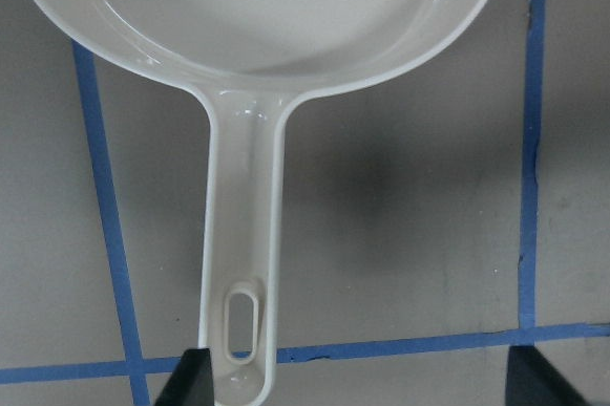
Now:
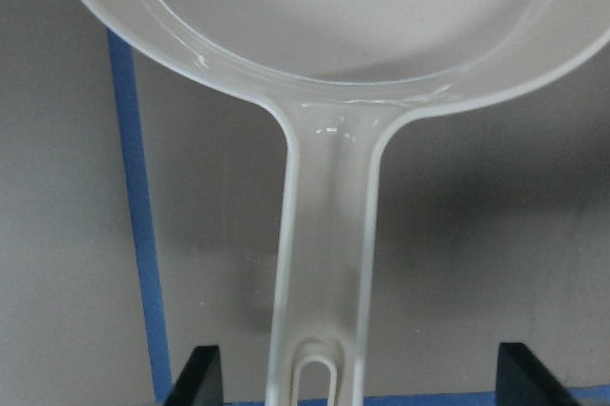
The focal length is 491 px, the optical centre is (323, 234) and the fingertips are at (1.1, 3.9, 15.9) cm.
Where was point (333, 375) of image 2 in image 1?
[255, 304]
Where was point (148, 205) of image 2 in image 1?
[111, 184]
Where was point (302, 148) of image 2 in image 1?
[223, 127]
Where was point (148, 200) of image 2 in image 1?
[111, 180]
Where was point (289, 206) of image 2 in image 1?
[212, 175]
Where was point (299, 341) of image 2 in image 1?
[227, 281]
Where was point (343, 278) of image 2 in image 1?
[261, 231]
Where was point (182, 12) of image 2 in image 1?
[133, 20]
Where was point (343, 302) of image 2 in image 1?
[263, 249]
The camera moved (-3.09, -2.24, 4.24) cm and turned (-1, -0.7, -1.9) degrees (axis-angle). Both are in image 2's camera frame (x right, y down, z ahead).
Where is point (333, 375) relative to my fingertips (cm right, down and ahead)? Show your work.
Match in image 1: (255, 304)
Lens distortion: small
Without the rotation = (255, 304) rotated by (1, 0.7, 1.9) degrees = (259, 293)
Disparity in y = 293 - 375 = -82 px
Pixels from centre = 293 - 234 = 59 px
Depth = (focal length * move down - pixels from centre * move ahead) / disparity = (491 * (-2.24) - 59 * 4.24) / (-82) = (-1099.84 - 250.16) / (-82) = -1350 / (-82) = 16.5 cm
Right of the camera = (x - centre x) * depth / focal length = (333 - 323) * 16.5 / 491 = 0.3 cm
Down from the camera = (y - centre y) * depth / focal length = (375 - 234) * 16.5 / 491 = 4.7 cm
Offset = (right, down, depth) - fingertips = (0.3, 4.7, 16.5) - (1.1, 3.9, 15.9) = (-0.8, 0.8, 0.6) cm
Between the fingers? yes
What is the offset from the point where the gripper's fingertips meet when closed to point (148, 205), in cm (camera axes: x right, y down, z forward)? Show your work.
Match in image 1: (111, 184)
Lens distortion: small
Without the rotation = (111, 184) rotated by (1, 0.7, 1.9) degrees = (120, 169)
Disparity in y = 169 - 205 = -36 px
Pixels from centre = 169 - 234 = -65 px
Depth = (focal length * move down - pixels from centre * move ahead) / disparity = (491 * (-2.24) - (-65) * 4.24) / (-36) = (-1099.84 - (-275.6)) / (-36) = -824.24 / (-36) = 22.9 cm
Right of the camera = (x - centre x) * depth / focal length = (148 - 323) * 22.9 / 491 = -8.2 cm
Down from the camera = (y - centre y) * depth / focal length = (205 - 234) * 22.9 / 491 = -1.4 cm
Offset = (right, down, depth) - fingertips = (-8.2, -1.4, 22.9) - (1.1, 3.9, 15.9) = (-9.3, -5.3, 7.0) cm
Between the fingers? no
